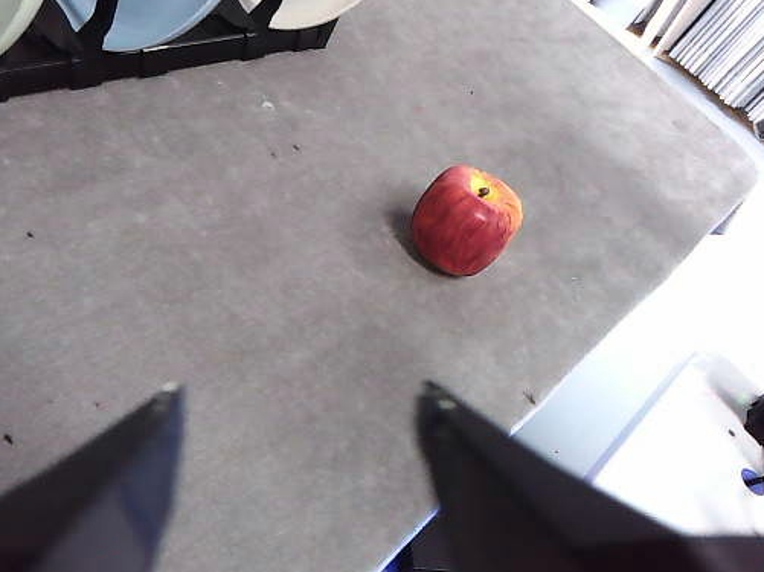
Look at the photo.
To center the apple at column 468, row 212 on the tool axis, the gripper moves 11 cm right and 6 cm down.
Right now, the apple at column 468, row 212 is 36 cm from the gripper tips.
